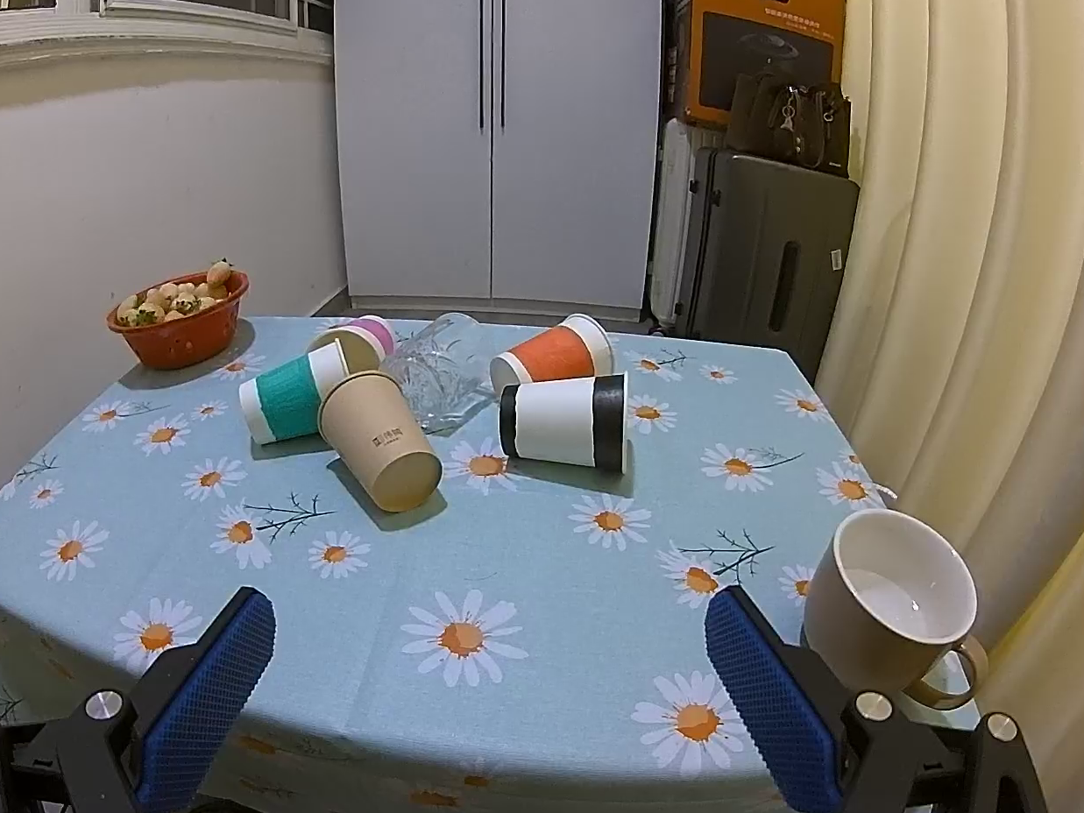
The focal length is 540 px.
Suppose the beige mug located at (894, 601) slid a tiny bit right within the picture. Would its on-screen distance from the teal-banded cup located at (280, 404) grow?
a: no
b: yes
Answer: b
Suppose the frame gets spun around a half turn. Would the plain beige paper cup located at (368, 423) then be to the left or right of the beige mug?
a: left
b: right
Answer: b
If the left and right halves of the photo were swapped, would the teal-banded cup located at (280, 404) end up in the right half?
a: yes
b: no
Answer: a
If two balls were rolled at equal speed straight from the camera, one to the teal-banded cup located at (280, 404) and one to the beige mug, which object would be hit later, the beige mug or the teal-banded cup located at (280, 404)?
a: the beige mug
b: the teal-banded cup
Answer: b
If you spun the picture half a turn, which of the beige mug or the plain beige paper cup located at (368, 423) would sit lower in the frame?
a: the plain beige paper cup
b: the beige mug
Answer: a
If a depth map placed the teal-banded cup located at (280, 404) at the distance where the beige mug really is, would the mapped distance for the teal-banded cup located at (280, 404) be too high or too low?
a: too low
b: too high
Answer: a
